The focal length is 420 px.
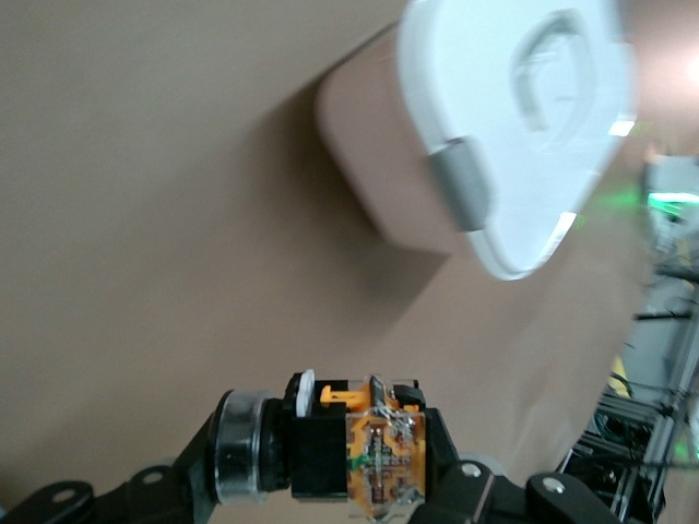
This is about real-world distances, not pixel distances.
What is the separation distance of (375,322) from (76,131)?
12.21 inches

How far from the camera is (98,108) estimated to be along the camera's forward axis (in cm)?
28.4

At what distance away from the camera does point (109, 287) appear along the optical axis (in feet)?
0.964

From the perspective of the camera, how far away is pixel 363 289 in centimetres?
44.1

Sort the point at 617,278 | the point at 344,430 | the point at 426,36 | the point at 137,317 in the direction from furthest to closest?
the point at 617,278 > the point at 137,317 > the point at 426,36 > the point at 344,430

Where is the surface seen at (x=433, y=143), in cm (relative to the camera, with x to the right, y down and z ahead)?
(5.2, -8.0, 27.6)

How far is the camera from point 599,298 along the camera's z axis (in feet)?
2.757

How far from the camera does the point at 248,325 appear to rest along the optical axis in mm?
362

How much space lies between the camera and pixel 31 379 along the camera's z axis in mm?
268

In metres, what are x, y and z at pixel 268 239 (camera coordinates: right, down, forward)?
(-0.074, -0.024, 0.370)

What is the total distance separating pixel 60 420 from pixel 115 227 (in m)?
0.134

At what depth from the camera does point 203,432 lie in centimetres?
13.7

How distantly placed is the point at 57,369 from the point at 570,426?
2.664 feet

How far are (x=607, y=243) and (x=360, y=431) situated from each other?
90.5cm

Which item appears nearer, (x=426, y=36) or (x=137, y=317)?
(x=426, y=36)

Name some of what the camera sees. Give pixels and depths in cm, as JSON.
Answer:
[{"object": "orange switch", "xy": [360, 450], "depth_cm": 12.1}]

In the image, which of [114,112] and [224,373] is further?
[224,373]

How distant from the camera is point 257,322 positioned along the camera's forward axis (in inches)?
14.43
